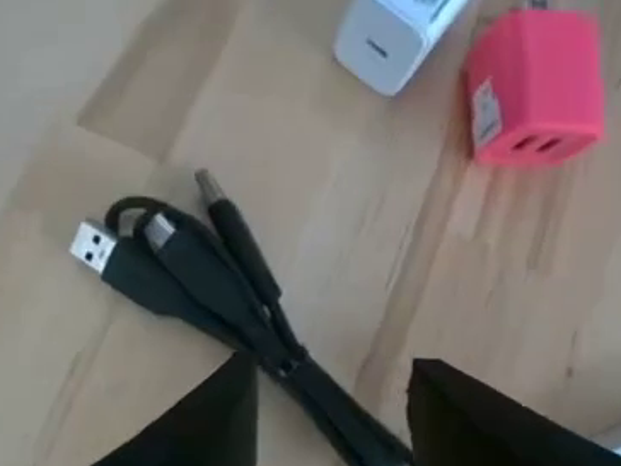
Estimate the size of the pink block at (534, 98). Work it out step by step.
Actual size ≈ 4.7 cm
Endpoints: (527, 11), (541, 164)
Apparent size = sqrt((541 - 527)^2 + (164 - 11)^2) = 154 px
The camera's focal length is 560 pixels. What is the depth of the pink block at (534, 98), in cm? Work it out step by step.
Depth = focal length * actual size / apparent size = 560 * 4.7 / 154 = 17.1 cm
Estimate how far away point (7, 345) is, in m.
0.156
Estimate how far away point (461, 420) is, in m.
0.078
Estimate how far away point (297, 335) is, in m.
0.169
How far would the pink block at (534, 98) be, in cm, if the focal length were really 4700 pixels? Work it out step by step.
Depth = focal length * actual size / apparent size = 4700 * 4.7 / 154 = 143.4 cm
